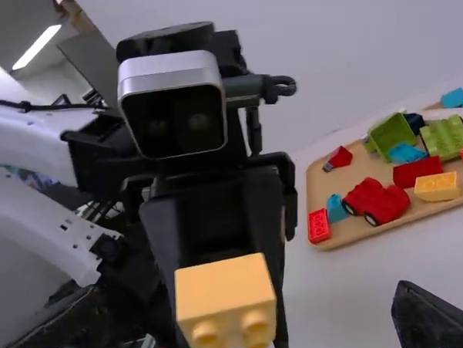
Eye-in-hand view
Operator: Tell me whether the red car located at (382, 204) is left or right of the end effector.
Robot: Right.
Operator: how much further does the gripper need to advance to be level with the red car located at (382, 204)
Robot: ~12 inches.
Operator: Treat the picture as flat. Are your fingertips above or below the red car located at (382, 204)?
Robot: Below.
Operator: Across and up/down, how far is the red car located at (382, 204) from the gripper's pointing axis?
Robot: 7 inches to the right, then 5 inches down.
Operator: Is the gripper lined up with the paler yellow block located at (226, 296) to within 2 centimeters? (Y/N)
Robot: Y.
